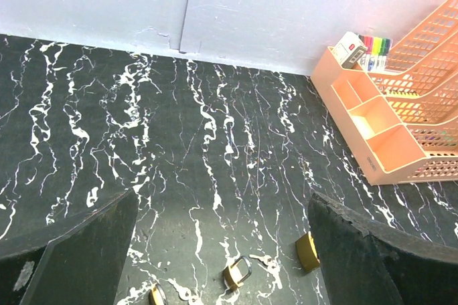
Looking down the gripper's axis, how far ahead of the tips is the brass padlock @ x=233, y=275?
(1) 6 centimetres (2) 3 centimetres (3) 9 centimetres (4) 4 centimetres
(4) 4 centimetres
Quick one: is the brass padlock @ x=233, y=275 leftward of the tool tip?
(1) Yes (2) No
(2) No
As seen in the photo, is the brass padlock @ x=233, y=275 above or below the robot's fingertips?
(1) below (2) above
(1) below
